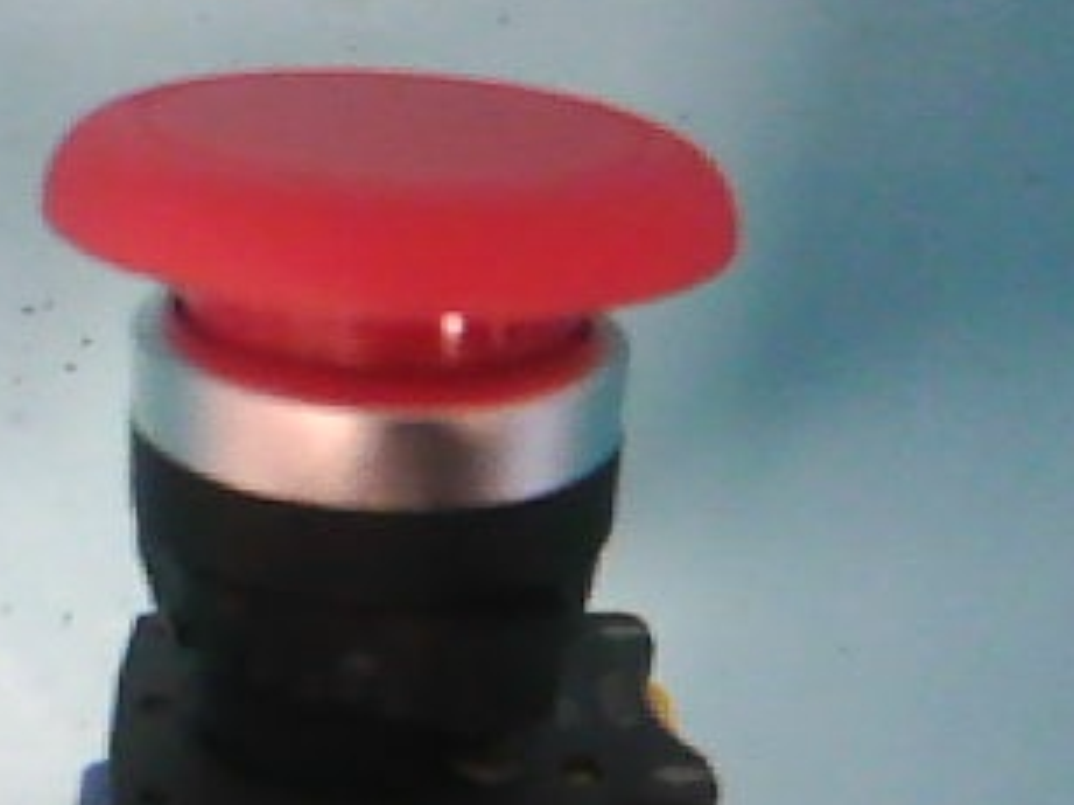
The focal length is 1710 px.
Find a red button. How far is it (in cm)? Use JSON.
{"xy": [351, 222], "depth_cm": 8.4}
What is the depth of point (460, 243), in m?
0.09
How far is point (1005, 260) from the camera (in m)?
0.19
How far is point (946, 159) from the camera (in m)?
0.19
